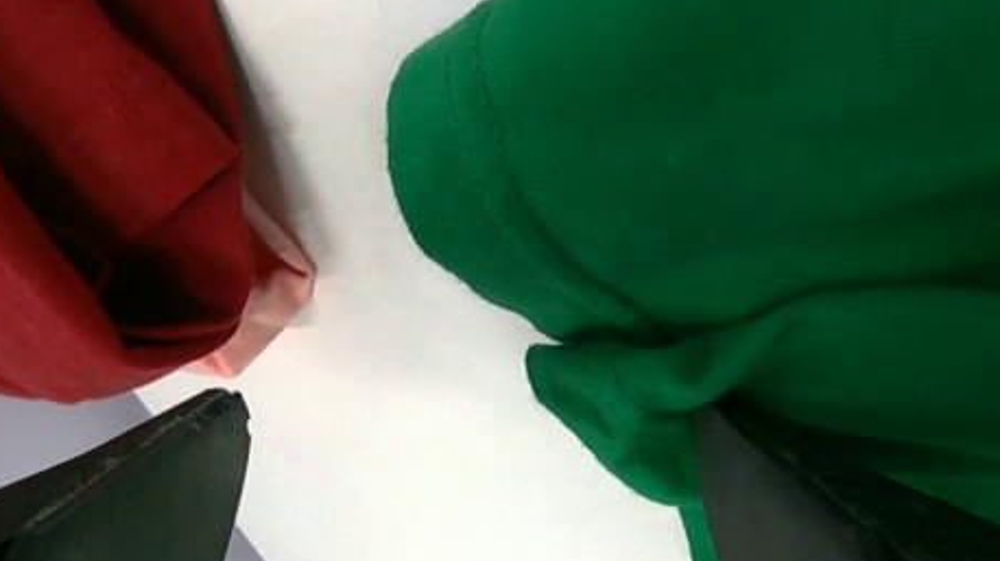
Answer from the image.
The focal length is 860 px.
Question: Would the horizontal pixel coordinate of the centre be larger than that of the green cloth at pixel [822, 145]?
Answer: No

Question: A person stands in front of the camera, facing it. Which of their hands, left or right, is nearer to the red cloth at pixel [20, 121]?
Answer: Right

